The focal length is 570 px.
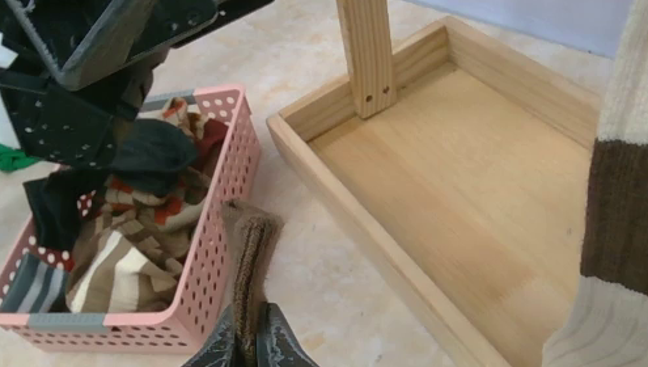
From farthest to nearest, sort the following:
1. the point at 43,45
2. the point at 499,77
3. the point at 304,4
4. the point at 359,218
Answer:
1. the point at 304,4
2. the point at 499,77
3. the point at 359,218
4. the point at 43,45

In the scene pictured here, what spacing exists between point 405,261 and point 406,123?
0.726 feet

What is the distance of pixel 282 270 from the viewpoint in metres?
0.54

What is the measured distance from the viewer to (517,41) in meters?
0.69

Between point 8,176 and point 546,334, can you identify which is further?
point 8,176

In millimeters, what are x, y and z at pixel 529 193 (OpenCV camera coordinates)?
(181, 10, 523)

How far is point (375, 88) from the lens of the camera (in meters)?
0.63

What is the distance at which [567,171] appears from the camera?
1.742 ft

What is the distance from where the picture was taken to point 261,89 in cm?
75.2

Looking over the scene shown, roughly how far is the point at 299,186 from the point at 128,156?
0.18 metres

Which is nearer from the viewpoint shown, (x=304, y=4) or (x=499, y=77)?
(x=499, y=77)

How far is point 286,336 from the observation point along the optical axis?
0.378ft

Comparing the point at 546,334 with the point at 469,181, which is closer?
the point at 546,334

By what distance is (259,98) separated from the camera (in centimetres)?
73.8

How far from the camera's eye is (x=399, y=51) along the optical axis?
2.091 ft

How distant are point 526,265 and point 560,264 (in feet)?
0.08

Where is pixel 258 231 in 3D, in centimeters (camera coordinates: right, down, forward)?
(-1.4, 1.0, 12.0)

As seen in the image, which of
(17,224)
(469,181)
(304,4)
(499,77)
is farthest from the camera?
(304,4)

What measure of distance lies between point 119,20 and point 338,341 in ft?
1.22

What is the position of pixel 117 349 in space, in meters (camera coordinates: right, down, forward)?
(-0.193, 0.154, 0.501)

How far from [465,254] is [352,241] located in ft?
0.34

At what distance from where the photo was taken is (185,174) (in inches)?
22.31

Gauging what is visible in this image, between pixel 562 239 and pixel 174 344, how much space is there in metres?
0.34
